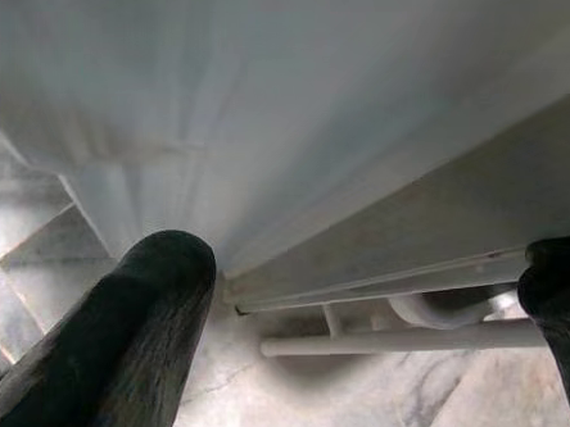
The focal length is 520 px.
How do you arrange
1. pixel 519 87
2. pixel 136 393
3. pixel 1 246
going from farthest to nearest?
pixel 1 246, pixel 519 87, pixel 136 393

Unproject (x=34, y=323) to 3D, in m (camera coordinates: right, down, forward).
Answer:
(-0.294, 0.130, 0.633)

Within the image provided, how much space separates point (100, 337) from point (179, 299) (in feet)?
0.060

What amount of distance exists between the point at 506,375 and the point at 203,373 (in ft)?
1.512

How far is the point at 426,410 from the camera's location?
2.404 feet

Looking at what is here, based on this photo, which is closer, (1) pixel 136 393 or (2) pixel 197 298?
(1) pixel 136 393

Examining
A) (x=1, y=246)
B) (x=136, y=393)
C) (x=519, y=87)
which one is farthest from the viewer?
(x=1, y=246)

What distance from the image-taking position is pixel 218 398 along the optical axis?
676 mm

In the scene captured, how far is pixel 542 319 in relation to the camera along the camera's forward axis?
87 millimetres

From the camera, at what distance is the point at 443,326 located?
328mm

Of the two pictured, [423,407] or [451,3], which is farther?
[423,407]

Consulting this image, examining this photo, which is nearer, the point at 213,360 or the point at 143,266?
the point at 143,266

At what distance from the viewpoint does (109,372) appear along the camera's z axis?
62 millimetres

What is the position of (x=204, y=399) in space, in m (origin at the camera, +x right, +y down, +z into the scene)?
(-0.103, 0.240, 0.672)

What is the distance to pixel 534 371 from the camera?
0.785 metres

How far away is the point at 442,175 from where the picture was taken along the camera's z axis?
105 mm

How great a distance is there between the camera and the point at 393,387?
2.384ft

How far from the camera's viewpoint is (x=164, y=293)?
3.06 inches

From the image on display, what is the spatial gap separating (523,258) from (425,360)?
696mm

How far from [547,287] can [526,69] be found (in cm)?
3.9

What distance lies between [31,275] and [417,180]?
62.7 cm

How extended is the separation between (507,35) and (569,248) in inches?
1.62

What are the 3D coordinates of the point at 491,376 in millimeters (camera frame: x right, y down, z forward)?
(316, 251, 765)
